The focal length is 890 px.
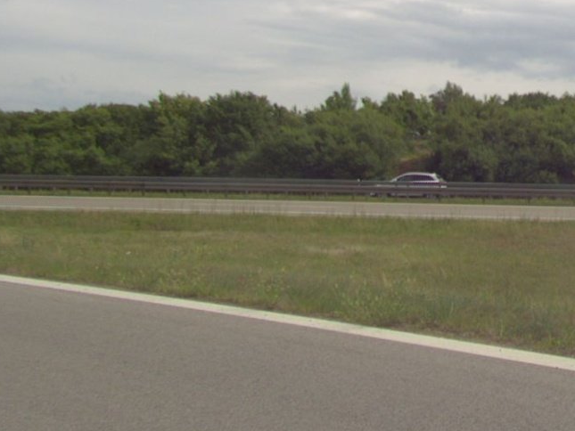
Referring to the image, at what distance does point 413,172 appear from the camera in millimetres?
63174

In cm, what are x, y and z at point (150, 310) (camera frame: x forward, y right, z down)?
(1003, -137, 95)

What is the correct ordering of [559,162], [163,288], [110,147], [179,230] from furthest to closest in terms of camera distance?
[110,147]
[559,162]
[179,230]
[163,288]

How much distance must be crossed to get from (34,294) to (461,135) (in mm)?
50338

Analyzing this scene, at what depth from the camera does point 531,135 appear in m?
59.0

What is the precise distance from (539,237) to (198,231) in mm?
10181

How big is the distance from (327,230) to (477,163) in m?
32.4

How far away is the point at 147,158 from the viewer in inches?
2516

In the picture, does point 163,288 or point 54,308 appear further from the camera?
point 163,288

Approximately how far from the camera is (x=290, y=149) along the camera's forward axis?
6076cm

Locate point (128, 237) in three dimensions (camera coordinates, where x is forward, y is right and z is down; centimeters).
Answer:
(2545, -405, 54)

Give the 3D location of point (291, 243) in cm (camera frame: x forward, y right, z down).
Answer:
(2333, 18, 68)

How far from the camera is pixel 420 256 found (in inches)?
780

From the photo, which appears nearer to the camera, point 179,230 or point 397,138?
point 179,230

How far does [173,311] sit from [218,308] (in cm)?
46

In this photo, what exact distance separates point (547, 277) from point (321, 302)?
9.84 m

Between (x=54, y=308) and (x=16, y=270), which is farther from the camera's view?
(x=16, y=270)

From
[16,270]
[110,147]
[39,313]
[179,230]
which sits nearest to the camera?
[39,313]

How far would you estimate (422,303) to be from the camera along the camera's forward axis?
1009 centimetres

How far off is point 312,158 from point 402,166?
25.4ft

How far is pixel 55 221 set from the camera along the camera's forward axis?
3031 centimetres

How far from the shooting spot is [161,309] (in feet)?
32.7

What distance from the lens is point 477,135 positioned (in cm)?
6178
